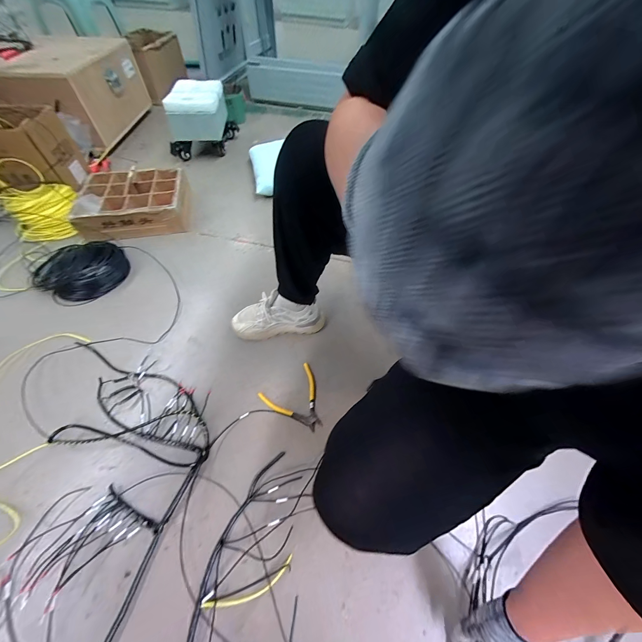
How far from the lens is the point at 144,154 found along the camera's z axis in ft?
4.119

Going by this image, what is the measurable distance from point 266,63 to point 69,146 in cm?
113.0

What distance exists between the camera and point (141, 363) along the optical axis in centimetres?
68.4

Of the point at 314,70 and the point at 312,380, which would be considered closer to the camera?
the point at 312,380

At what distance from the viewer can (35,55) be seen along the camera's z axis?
1154 mm

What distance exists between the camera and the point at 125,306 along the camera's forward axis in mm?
785

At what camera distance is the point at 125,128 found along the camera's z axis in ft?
4.387

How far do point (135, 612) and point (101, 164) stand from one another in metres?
1.495

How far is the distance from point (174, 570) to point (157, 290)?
26.35 inches

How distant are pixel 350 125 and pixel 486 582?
71.1 cm

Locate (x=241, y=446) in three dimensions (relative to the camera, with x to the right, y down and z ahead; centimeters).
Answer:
(-17.4, 27.5, 59.3)

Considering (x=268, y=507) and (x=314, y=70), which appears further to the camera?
(x=314, y=70)

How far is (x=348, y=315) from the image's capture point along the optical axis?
28.30 inches

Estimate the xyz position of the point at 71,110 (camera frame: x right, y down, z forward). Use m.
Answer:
(-1.034, -0.871, 1.119)

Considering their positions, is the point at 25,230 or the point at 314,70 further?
the point at 314,70

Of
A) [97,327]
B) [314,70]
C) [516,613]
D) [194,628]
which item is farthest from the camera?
[314,70]

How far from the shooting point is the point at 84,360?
0.641 meters

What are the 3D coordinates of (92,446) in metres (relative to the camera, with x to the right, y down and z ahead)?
(-0.492, 0.271, 0.584)

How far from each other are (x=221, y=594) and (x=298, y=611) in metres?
0.135

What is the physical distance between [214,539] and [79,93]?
1.645m

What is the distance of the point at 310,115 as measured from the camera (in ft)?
5.345

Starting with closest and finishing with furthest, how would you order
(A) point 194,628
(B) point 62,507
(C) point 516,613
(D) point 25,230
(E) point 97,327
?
(C) point 516,613 < (A) point 194,628 < (B) point 62,507 < (E) point 97,327 < (D) point 25,230

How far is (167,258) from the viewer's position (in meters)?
0.876
